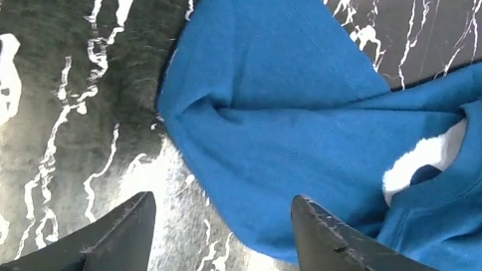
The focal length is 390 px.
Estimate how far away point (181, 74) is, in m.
0.239
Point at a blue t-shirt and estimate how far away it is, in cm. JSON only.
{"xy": [306, 112], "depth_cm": 26.6}
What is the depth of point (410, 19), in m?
0.310
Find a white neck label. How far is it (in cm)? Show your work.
Pixel: (420, 161)
Endpoints: (382, 187), (464, 133)
Size in pixels = √((464 − 382)² + (187 − 133)²) = 98 px
Physical size ≈ 8.1 cm
Depth = focal length × physical size ÷ size in pixels = 390 × 8.1 ÷ 98 = 32.2 cm
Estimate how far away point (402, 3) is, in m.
0.304
